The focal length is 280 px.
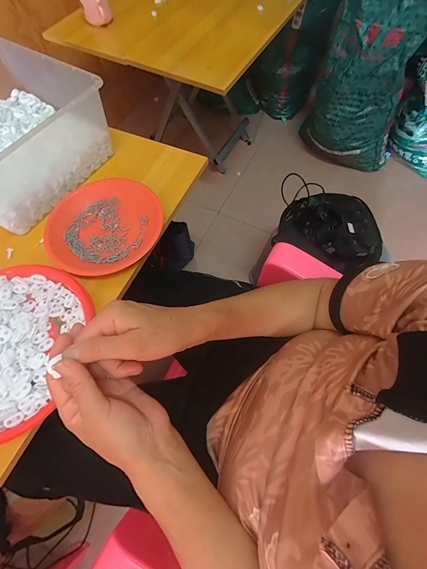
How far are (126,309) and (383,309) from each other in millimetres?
253

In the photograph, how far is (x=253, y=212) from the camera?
3.569ft

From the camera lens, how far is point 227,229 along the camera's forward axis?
3.463 ft

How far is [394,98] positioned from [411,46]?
19.1 cm

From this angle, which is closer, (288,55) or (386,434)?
(386,434)

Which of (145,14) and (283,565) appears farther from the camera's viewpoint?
(145,14)

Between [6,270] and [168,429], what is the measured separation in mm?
363

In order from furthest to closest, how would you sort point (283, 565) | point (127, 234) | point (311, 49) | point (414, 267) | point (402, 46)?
point (311, 49), point (402, 46), point (127, 234), point (414, 267), point (283, 565)

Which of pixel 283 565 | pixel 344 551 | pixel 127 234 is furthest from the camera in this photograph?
pixel 127 234

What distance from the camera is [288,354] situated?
1.140ft

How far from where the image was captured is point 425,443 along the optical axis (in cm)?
18.1

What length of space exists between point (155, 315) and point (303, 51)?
1.181 m

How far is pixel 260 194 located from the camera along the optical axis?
1.131m

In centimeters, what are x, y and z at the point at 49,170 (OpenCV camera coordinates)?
(-29.0, -20.7, 50.2)

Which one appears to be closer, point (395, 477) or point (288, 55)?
point (395, 477)

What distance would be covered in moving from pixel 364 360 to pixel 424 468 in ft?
0.293

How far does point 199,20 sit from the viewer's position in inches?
38.31

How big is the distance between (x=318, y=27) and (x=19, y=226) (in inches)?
43.03

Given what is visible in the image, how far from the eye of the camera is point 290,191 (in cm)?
63.1

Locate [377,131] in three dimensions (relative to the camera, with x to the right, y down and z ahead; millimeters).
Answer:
(589, -554, 924)

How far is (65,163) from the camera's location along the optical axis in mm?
505

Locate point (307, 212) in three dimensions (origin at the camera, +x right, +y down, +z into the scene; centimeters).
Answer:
(23.3, -18.1, 66.5)

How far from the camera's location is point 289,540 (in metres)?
0.237
